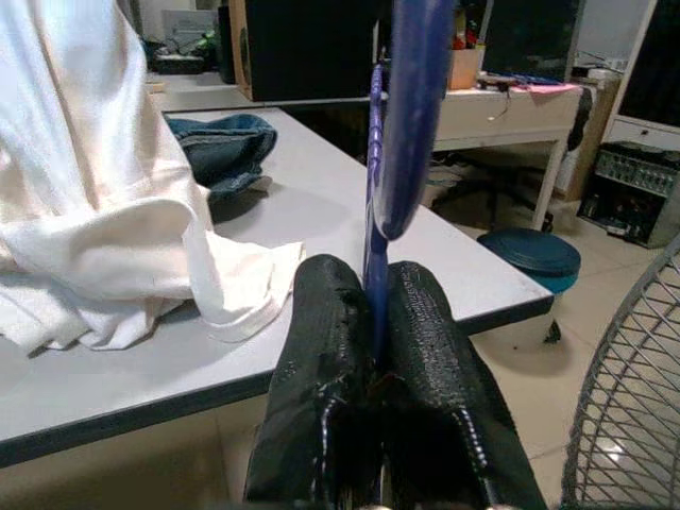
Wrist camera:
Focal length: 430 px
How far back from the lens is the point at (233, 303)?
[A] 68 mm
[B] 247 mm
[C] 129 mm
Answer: B
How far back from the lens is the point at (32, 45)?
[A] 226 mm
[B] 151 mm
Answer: A
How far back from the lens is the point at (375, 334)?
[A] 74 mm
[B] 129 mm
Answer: A
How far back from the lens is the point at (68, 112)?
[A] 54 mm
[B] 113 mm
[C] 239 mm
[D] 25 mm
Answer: C
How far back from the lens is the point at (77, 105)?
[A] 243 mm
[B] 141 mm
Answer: A
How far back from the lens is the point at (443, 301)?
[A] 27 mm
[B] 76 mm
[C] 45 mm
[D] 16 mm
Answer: B
